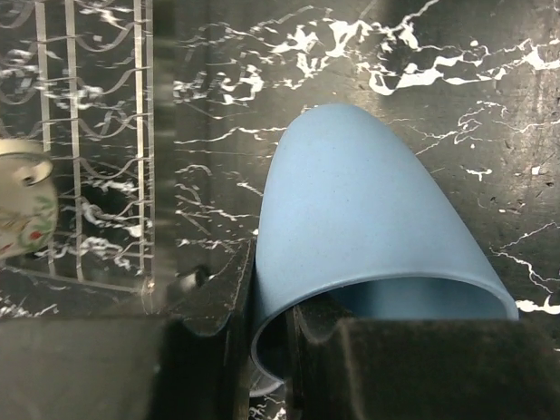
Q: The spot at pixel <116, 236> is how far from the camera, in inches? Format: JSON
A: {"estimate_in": 15.4}
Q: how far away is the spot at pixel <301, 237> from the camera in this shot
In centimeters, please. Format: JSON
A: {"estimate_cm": 9.6}
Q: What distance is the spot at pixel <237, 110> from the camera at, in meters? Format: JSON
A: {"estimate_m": 0.323}
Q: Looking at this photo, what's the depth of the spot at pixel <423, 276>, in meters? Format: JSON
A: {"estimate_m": 0.079}
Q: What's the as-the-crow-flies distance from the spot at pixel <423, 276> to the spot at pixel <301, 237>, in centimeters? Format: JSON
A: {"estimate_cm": 3.2}
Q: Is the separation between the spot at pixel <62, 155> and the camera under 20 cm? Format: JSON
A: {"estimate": false}
